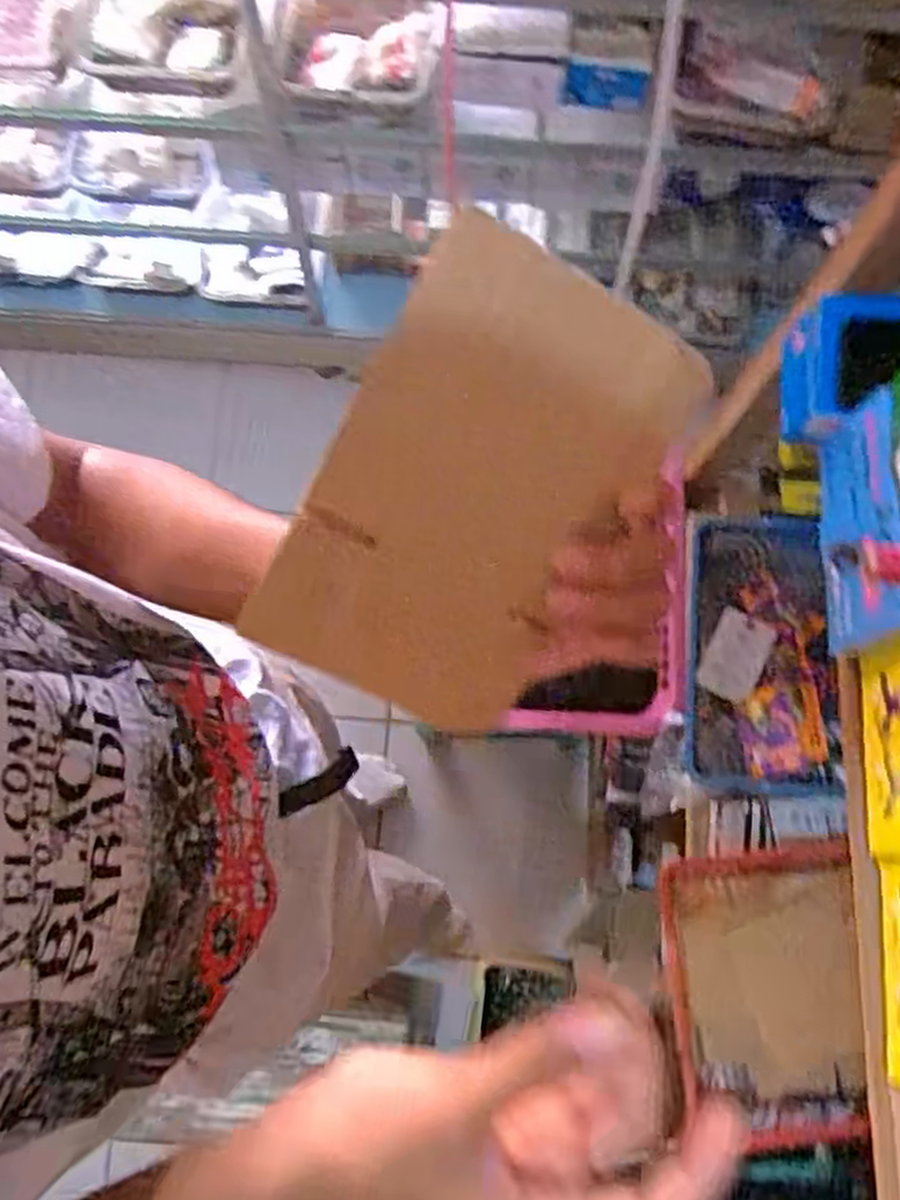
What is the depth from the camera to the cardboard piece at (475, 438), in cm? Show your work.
Edge pixels: (596, 281), (370, 693)
True size parallel to the image plane ≈ 17.4 cm
Size in the image = √((596 − 370)² + (693 − 281)²) = 470 px
Focal length ≈ 820 px
Distance = focal length × true size / size in the image = 820 × 17.4 / 470 = 30.4 cm
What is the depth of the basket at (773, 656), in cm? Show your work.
Edge pixels: (764, 515), (762, 796)
True size parallel to the image plane ≈ 30.1 cm
Size in the image = √((764 − 762)² + (796 − 515)²) = 281 px
Distance = focal length × true size / size in the image = 820 × 30.1 / 281 = 87.8 cm
